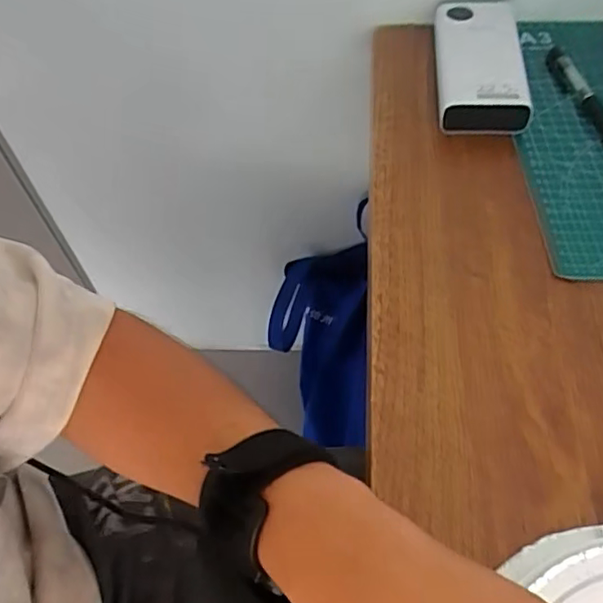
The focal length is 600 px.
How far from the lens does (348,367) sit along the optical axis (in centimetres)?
82.1

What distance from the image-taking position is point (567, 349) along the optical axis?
1.169ft

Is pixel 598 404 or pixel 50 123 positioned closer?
pixel 598 404

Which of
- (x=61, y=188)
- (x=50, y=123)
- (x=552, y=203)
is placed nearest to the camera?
(x=552, y=203)

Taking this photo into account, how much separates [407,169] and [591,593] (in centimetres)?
29.7

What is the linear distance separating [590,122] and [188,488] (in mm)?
404

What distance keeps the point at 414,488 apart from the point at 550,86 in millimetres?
365

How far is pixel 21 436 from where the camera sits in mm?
310

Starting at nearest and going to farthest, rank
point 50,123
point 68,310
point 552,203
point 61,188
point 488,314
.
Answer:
point 68,310, point 488,314, point 552,203, point 50,123, point 61,188

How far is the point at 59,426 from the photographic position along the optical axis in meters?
0.316

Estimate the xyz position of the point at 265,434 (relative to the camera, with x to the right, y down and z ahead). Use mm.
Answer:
(-16, 59, 262)

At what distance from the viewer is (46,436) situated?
12.54 inches

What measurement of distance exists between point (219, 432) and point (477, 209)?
26.5 cm

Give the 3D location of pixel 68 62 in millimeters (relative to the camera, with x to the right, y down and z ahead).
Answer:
(-280, -286, 732)

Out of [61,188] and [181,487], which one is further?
[61,188]

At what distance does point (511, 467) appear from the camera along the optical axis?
1.041ft

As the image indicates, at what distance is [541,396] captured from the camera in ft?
1.121

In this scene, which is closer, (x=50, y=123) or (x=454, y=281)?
(x=454, y=281)

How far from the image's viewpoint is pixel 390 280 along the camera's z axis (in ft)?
1.271

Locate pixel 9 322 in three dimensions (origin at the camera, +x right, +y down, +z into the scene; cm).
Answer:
(-13.9, 1.0, 28.6)

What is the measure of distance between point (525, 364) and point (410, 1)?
1.307 ft

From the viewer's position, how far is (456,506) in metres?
0.304

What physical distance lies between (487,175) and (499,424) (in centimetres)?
20.5
